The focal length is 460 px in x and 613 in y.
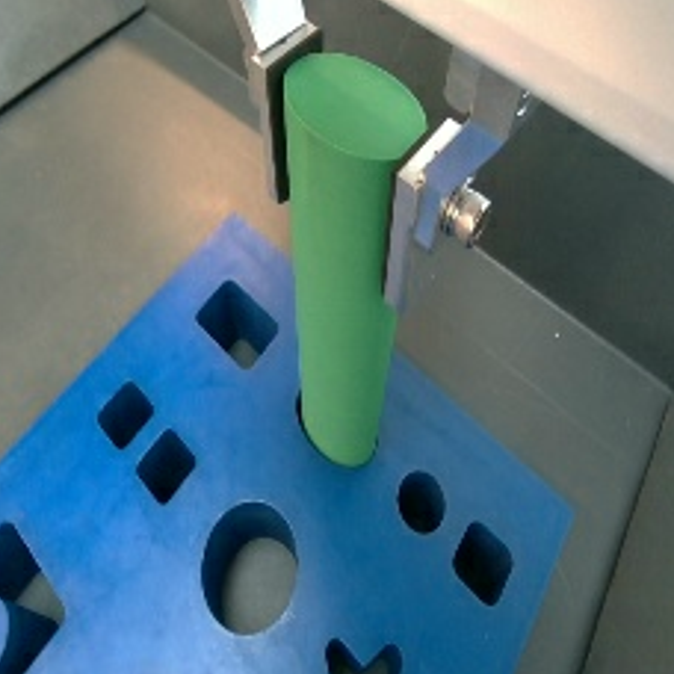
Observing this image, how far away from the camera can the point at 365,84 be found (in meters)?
0.126

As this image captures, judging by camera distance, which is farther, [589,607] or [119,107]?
[119,107]

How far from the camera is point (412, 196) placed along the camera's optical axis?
0.108 meters

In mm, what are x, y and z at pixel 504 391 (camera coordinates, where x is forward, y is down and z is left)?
(307, 27, -110)

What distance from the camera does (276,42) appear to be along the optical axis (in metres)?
0.127

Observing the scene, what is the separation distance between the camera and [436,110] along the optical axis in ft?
1.063

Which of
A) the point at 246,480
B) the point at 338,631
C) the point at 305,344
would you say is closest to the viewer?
the point at 305,344

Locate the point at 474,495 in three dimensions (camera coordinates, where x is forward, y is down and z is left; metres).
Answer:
(0.226, 0.057, -0.066)

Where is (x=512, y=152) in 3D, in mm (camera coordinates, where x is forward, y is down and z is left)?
(299, -90, -114)

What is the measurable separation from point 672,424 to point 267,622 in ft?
0.847

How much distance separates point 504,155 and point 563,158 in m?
0.037

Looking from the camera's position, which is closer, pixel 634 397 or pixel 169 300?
pixel 169 300

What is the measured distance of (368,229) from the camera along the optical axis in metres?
0.126

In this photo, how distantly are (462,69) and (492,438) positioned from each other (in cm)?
16.6

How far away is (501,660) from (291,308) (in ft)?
0.540

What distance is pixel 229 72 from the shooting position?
0.433 m

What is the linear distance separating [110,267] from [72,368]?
0.213ft

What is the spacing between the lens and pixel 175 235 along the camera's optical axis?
1.148 feet

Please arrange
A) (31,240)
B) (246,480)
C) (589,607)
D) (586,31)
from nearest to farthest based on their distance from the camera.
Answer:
(586,31) → (246,480) → (589,607) → (31,240)

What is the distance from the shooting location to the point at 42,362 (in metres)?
0.302

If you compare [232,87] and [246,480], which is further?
[232,87]

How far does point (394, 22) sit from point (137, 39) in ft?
0.941

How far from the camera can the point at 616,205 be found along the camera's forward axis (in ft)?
0.896
